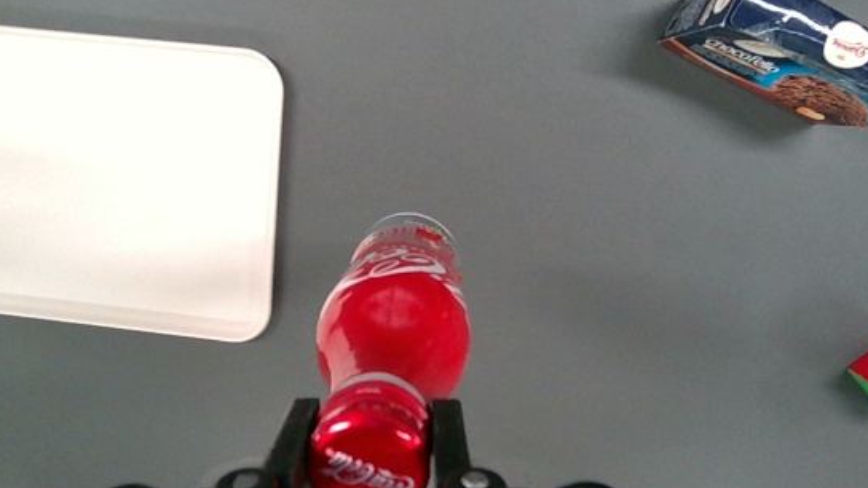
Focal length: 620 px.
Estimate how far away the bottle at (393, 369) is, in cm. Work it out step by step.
True size ≈ 4.4 cm
Edges: (318, 346), (454, 389)
Size in pixels = √((454 - 318)² + (389 - 346)²) = 143 px
Distance = focal length × true size / size in pixels = 620 × 4.4 / 143 = 19.1 cm
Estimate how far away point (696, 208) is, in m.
0.543
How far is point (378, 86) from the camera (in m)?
0.541
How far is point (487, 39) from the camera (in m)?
0.528
